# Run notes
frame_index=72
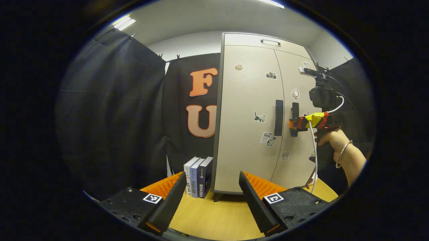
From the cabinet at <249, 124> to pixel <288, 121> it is 16.6 centimeters.
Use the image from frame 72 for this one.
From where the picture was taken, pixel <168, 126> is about 99.8 centimeters away.
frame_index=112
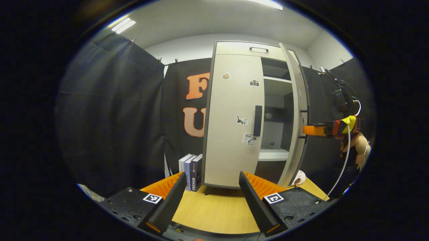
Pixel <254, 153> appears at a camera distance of 46.5 centimeters.
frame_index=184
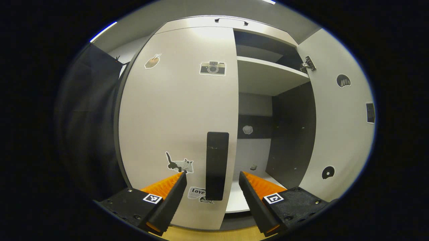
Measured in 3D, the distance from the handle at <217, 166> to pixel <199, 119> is 9.1 centimeters.
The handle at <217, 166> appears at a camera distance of 14.5 centimeters.
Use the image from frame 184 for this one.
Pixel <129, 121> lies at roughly 17.5 centimeters from the camera.
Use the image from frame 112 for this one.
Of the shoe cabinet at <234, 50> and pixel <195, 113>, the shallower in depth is the shoe cabinet at <234, 50>.
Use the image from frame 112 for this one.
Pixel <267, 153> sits 55.6 centimeters from the camera.
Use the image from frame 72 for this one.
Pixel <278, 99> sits 33.6 centimeters from the camera.
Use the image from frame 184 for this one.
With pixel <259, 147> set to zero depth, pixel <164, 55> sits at -30.7 centimeters.
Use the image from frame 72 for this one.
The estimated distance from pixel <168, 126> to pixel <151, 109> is 25.1 centimeters.
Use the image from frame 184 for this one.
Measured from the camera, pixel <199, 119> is 18.0 centimeters away.
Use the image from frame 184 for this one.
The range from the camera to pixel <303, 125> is 25.7 centimeters.
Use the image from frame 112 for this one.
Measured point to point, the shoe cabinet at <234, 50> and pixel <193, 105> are 70.0 centimeters apart.
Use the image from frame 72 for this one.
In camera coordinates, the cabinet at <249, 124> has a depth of 39.4 centimeters.
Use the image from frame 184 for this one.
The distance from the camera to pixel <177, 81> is 18.0 centimeters.
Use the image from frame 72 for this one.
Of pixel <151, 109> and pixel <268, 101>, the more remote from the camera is pixel <151, 109>.
